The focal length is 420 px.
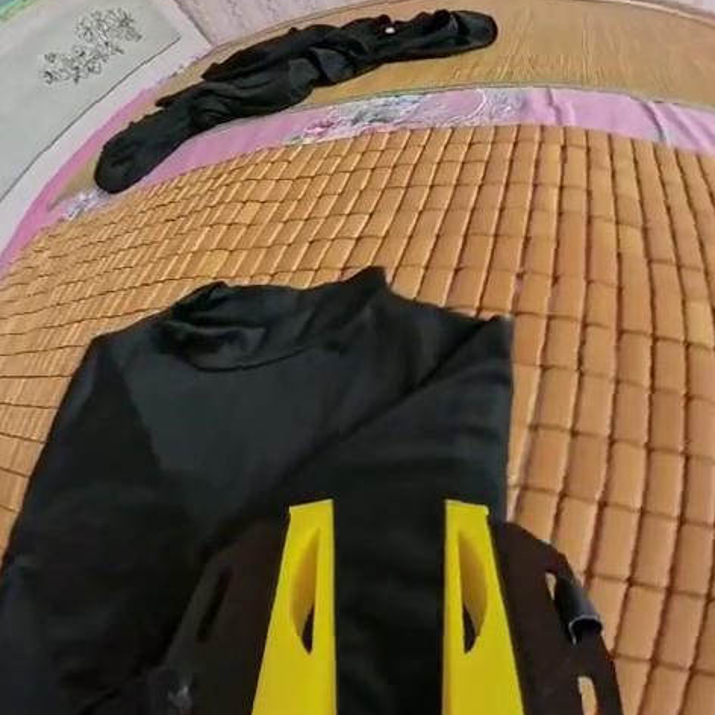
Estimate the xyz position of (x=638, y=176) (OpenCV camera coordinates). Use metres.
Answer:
(0.275, -0.208, 0.375)

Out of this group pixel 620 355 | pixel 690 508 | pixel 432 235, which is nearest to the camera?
pixel 690 508

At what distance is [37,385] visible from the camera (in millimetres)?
490

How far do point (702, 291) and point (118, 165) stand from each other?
952 mm

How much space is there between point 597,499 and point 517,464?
54 millimetres

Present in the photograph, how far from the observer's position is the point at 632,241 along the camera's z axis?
0.323 meters

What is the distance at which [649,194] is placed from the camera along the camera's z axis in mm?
355

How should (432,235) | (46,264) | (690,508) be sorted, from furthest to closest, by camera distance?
(46,264)
(432,235)
(690,508)

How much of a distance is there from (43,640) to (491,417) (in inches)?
16.67

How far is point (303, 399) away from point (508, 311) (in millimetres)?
167

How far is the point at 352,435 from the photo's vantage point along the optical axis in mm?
278

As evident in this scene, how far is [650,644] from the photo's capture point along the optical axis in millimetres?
157

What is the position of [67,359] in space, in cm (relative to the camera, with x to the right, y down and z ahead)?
(-37.0, -2.3, 48.7)

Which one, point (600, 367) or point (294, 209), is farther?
point (294, 209)

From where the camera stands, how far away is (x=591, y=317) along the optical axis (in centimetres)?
28.8

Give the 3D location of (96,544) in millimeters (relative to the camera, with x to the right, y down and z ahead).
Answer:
(-232, 143, 303)

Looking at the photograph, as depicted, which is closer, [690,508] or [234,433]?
[690,508]

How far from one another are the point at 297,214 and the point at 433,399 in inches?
12.02

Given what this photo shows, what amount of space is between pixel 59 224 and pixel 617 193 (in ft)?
3.398

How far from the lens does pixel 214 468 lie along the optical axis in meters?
0.310

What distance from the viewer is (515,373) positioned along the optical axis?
28.0cm

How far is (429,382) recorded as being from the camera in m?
0.282

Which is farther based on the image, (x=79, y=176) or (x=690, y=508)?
(x=79, y=176)
